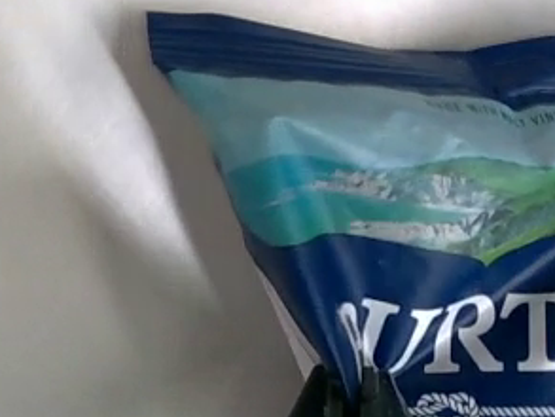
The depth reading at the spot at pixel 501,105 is 0.140 metres.
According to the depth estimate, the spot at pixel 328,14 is 0.156 metres from the camera.
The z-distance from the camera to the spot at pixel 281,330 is 0.161 metres.
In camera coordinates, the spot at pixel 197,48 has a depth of 0.133 metres.
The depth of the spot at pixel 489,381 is 0.136 metres.
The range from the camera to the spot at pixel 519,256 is 0.139 metres.
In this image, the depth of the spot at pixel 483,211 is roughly 0.134 metres.
